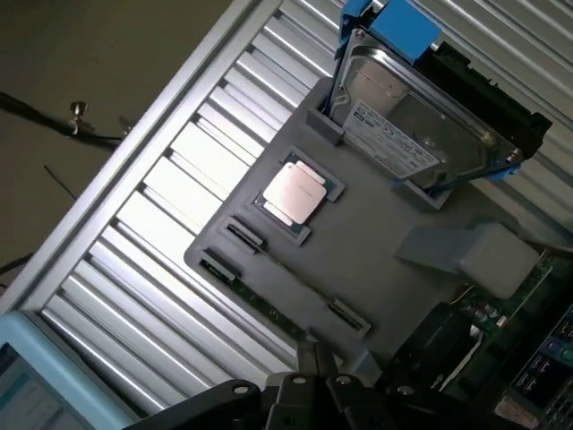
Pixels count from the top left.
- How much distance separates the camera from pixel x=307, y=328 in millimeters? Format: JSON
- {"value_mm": 301}
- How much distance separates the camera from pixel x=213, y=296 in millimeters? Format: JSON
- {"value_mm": 315}
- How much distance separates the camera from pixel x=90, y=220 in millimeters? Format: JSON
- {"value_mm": 320}
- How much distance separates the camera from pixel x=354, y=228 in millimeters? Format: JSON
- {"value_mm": 305}
